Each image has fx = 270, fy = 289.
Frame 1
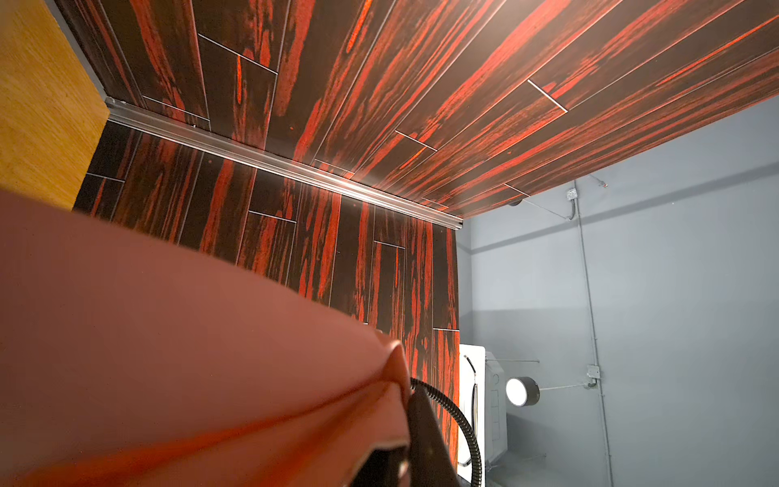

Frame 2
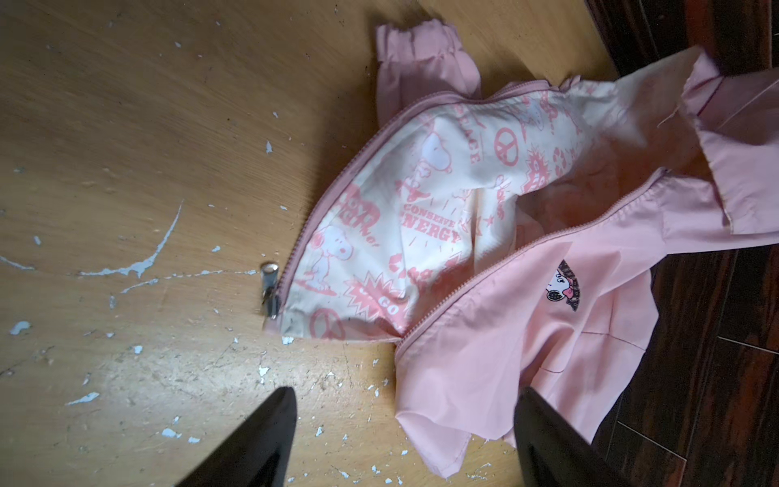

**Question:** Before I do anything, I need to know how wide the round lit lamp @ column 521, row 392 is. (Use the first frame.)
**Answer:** 0.22 m

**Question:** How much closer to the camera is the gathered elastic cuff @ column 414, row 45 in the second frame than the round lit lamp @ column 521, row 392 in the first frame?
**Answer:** 1.61 m

